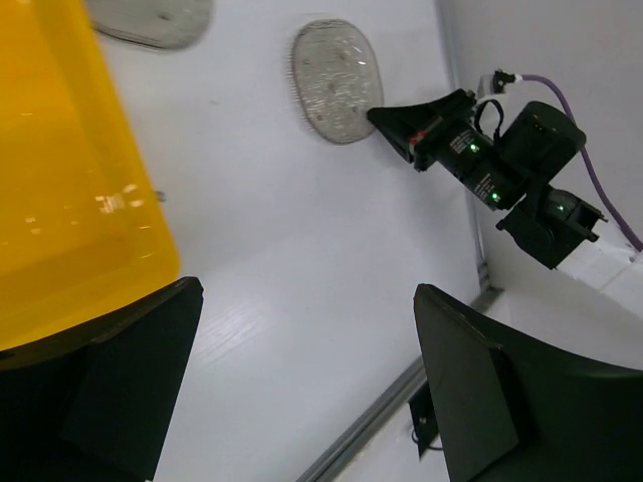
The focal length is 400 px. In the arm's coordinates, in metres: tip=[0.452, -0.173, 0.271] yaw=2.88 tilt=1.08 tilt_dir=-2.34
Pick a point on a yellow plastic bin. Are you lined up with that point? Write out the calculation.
Yellow plastic bin: pixel (87, 246)
Where the gripper would land if lowered vertically: (118, 262)
Error right in the image ≈ -0.023 m
Error up in the image ≈ 0.013 m
Image right, in the arm's axes = (cos(yaw), sin(yaw)) = (cos(2.88), sin(2.88)) = (-0.966, 0.259)
Image up, in the arm's axes = (-sin(yaw), cos(yaw)) = (-0.259, -0.966)
Move = error right · image right + error up · image up = -0.023 · (-0.966, 0.259) + 0.013 · (-0.259, -0.966) = (0.019, -0.019) m
Target = tip + move = (0.452, -0.173) + (0.019, -0.019) = (0.471, -0.192) m
Distance to move = √(0.019² + (-0.019)²) = 0.027 m
Lined up (within 0.02 m)? 0.027 ≥ 0.02, so no
